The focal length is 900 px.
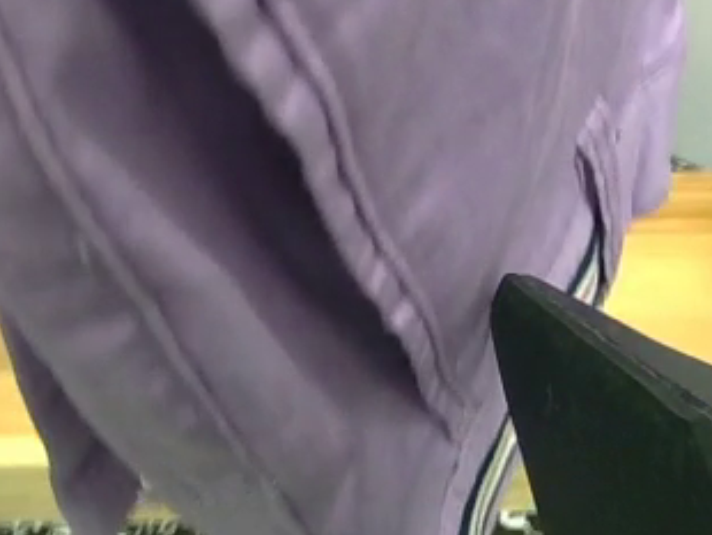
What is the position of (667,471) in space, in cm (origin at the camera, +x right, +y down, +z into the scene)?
(3.1, 2.0, 9.6)

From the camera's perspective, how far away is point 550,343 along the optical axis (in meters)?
0.128

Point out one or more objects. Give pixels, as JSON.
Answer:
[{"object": "cloth", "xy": [194, 81]}]

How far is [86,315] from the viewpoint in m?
0.108

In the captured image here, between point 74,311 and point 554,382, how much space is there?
0.211 feet

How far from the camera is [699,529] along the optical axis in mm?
90

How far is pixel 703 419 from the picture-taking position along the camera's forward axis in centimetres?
9.2

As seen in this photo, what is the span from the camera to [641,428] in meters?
0.101

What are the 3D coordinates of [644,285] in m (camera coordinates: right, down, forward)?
(0.194, 0.011, 0.643)

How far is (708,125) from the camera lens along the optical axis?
0.749m

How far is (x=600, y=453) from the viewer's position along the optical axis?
11.3 cm

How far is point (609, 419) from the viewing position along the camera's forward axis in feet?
0.358
